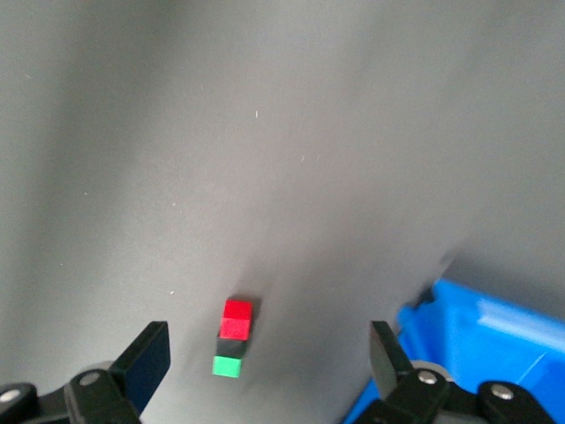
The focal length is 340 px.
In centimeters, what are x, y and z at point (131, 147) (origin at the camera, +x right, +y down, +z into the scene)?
(-17.1, -7.4, 38.0)

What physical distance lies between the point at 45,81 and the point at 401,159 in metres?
0.390

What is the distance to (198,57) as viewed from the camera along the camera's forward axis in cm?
34.5

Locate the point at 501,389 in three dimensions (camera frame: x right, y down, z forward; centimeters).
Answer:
(6.1, 5.0, 9.6)

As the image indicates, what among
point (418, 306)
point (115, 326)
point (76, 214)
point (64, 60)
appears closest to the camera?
point (64, 60)

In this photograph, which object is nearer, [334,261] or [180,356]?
[334,261]

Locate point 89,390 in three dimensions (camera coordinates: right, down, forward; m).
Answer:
(-0.058, 0.052, 0.100)

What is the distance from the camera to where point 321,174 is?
38.8cm

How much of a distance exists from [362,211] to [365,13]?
206 millimetres

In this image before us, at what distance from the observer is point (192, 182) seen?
0.394 meters

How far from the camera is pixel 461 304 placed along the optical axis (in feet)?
1.214

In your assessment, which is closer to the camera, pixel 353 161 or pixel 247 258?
pixel 353 161

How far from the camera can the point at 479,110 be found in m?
0.360

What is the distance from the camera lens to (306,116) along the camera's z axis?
1.196 feet

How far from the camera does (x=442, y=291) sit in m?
0.384

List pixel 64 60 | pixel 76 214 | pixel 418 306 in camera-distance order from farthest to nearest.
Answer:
pixel 418 306 → pixel 76 214 → pixel 64 60

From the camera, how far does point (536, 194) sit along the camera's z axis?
393mm

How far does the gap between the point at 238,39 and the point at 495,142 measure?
0.295 m

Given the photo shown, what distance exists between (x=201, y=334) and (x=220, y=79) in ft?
1.106

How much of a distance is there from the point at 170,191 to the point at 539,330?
1.464 feet

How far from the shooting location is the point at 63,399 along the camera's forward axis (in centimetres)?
10.1

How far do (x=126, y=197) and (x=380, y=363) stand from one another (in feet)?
1.184

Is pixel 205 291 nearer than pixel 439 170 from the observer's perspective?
No
